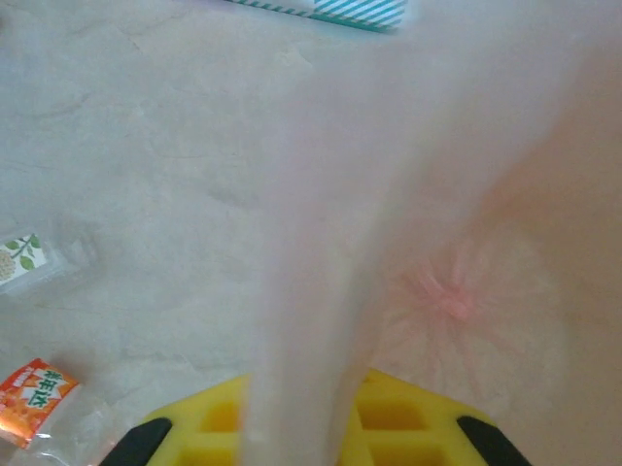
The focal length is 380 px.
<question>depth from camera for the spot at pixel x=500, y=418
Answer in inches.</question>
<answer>13.0 in</answer>
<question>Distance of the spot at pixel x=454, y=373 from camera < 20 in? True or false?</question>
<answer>true</answer>
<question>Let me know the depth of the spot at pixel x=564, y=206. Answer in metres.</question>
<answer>0.353 m</answer>
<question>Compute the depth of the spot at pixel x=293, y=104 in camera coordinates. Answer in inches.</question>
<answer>14.5 in</answer>
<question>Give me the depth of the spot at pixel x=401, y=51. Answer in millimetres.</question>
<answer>377 mm</answer>
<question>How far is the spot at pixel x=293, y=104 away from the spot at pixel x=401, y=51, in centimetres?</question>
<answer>12.2 cm</answer>
